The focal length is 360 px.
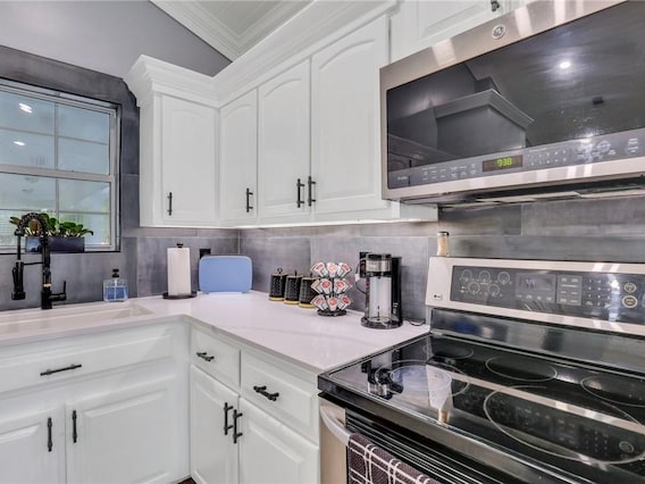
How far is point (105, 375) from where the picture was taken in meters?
1.57

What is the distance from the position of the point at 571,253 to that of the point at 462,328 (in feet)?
1.35

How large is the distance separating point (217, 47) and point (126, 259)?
5.29 feet

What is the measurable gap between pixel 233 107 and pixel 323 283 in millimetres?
1217

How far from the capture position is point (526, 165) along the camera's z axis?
871mm

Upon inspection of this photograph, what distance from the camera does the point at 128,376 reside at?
1.63 metres

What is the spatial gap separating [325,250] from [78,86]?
169cm

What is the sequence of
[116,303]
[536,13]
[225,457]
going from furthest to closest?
[116,303], [225,457], [536,13]

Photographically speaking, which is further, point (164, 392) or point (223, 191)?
point (223, 191)

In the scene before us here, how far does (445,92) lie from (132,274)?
6.71 ft

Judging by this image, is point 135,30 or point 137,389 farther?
point 135,30

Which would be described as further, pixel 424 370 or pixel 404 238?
pixel 404 238

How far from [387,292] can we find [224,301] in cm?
104

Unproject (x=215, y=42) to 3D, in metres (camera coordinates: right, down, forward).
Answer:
(-0.76, -1.42, 2.59)

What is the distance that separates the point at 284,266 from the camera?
223 cm

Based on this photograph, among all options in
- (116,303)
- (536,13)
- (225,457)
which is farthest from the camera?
(116,303)

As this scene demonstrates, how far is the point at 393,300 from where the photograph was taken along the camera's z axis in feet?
4.76

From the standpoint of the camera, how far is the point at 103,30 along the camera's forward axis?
2.17 meters

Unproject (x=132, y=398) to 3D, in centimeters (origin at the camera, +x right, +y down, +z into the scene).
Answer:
(-84, 70, 163)

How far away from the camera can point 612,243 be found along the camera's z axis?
990mm

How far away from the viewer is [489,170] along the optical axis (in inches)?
37.0

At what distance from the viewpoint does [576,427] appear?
65 cm

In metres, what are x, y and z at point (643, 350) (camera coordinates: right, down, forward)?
(0.81, 0.27, 0.86)
